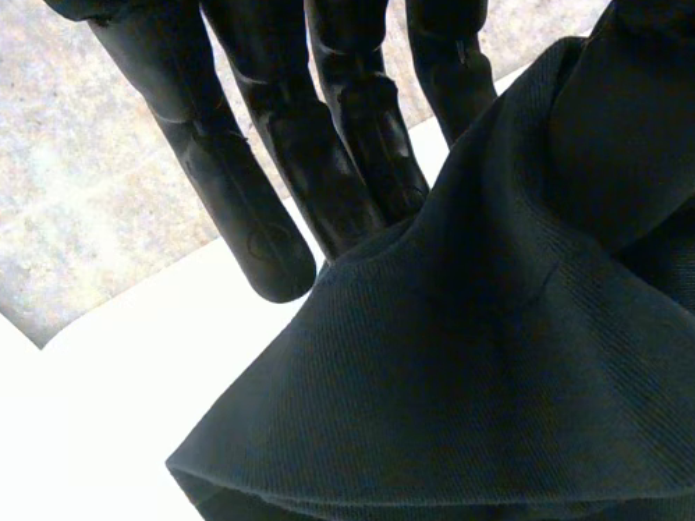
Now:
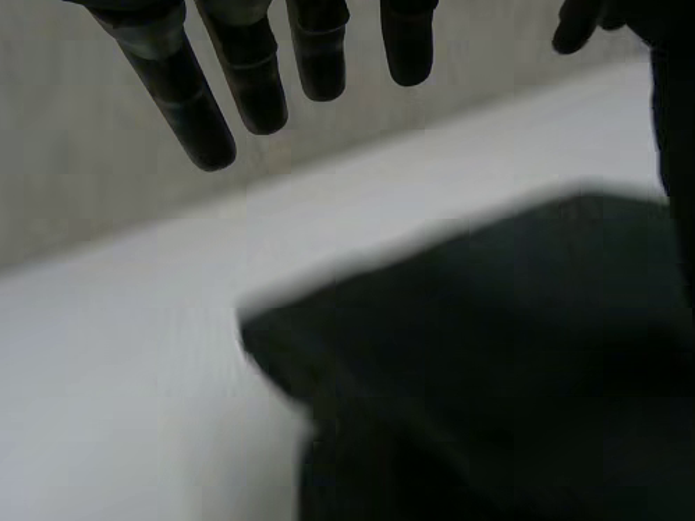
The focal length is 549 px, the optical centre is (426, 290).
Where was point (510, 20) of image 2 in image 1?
out of view
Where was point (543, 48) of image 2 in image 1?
out of view
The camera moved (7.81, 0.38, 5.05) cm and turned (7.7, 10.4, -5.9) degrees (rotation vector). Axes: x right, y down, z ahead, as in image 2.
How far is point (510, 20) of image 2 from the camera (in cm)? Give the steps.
Same point in image 1: out of view, so can't triangulate
Estimated depth ≈ 78.4 cm
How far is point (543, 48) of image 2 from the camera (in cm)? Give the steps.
Same point in image 1: out of view, so can't triangulate
Estimated depth ≈ 82.7 cm
